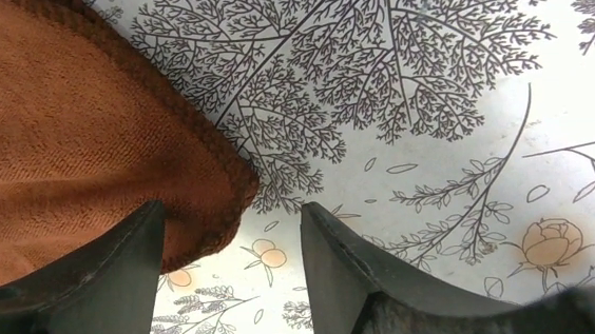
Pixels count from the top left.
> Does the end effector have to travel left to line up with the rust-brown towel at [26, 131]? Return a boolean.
True
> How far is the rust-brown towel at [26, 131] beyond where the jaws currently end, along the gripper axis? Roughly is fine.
Roughly 3 cm.
